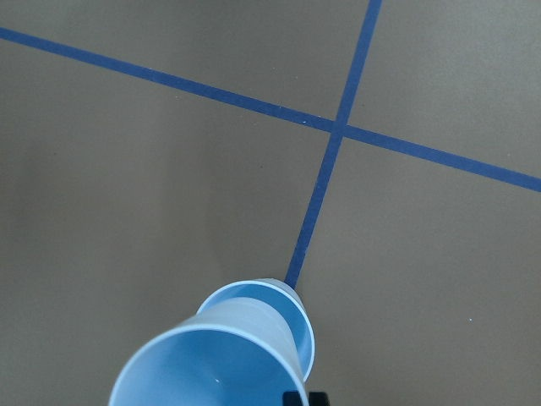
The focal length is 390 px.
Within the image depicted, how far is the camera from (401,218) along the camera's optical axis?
0.31 meters

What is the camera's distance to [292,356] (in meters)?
0.17

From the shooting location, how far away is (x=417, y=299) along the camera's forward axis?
305mm

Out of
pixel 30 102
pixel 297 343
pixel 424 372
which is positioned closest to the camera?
pixel 297 343

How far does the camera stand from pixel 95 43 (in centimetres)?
34.7

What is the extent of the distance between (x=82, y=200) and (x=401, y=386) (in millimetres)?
307

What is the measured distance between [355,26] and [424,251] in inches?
7.48

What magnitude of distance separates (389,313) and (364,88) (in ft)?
0.59

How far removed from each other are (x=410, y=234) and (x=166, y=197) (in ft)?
0.67

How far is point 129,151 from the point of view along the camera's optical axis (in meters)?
0.34

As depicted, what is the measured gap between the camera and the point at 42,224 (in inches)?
13.61

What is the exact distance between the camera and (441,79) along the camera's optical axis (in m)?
0.31

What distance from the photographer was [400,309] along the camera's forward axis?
1.004 ft

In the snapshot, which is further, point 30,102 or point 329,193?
point 30,102

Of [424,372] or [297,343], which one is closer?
[297,343]

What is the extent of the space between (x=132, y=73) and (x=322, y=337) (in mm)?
277

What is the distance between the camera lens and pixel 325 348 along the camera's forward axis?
0.31 metres

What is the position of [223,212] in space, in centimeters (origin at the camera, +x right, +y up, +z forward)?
(-3.9, -0.9, 32.6)

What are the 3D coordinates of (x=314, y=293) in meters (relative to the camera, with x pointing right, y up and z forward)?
(0.035, -0.074, 0.315)

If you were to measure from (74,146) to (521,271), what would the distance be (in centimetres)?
38.1

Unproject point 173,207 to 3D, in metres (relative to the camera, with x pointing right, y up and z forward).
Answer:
(-0.082, -0.005, 0.332)

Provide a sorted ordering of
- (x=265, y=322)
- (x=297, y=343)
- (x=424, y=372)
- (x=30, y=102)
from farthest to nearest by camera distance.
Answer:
1. (x=30, y=102)
2. (x=424, y=372)
3. (x=297, y=343)
4. (x=265, y=322)

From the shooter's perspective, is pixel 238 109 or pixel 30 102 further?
pixel 30 102
